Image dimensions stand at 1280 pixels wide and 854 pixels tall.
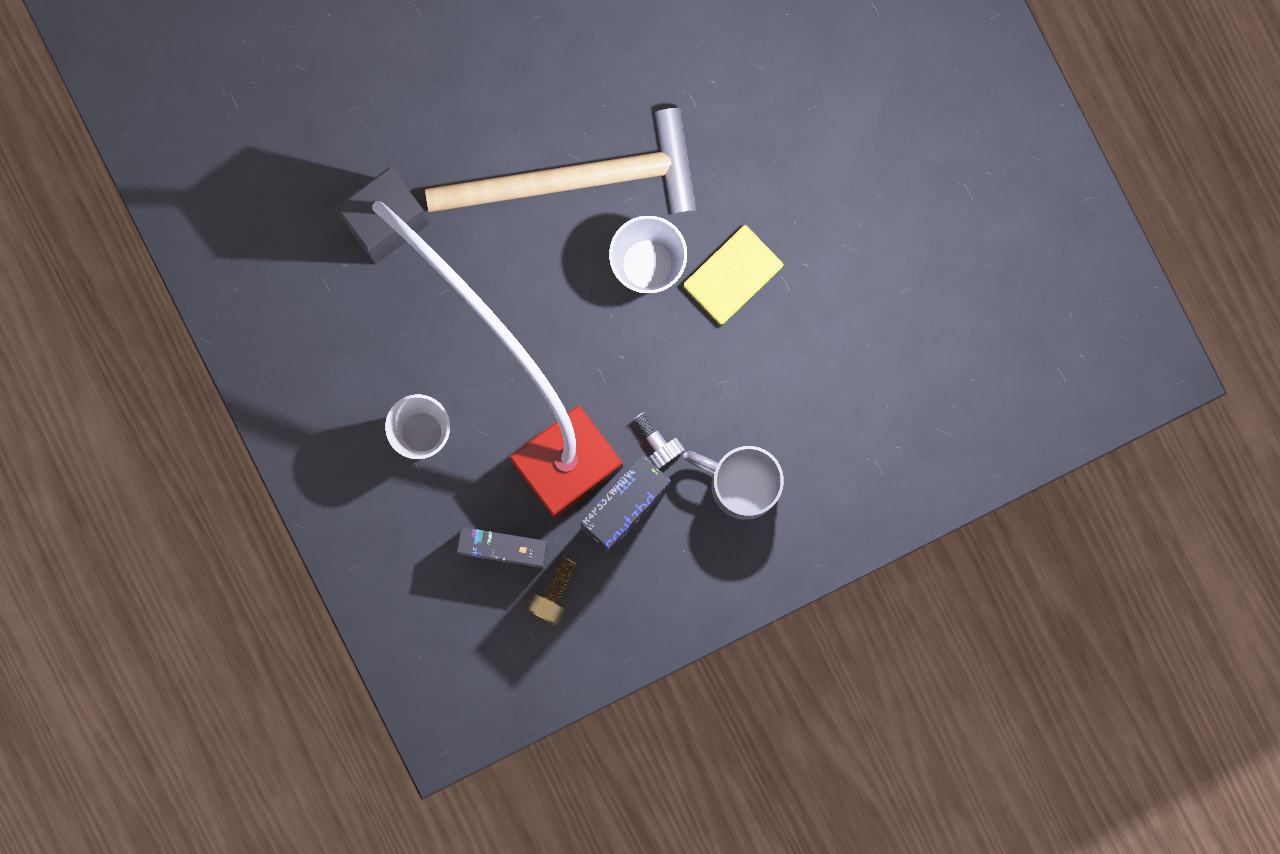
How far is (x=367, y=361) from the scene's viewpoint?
4665mm

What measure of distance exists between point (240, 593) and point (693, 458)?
1.011 meters

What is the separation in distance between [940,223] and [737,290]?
0.757 feet

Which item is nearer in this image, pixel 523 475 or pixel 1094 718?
pixel 523 475

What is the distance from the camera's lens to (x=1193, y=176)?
5.442 metres

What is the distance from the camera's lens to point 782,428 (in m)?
4.664

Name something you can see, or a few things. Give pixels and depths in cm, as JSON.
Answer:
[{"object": "hammer", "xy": [587, 175], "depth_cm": 465.3}]

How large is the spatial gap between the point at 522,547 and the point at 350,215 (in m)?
0.389

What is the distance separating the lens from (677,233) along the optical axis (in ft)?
14.977

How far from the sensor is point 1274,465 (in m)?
5.422

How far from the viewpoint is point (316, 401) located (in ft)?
15.297

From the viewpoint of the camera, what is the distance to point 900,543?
465.8 centimetres

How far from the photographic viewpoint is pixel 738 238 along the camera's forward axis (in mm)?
4645

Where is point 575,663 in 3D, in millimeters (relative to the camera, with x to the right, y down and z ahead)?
(-68, 249, 4648)

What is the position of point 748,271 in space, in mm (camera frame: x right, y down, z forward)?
(114, -164, 4643)

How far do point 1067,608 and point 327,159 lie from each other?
48.61 inches
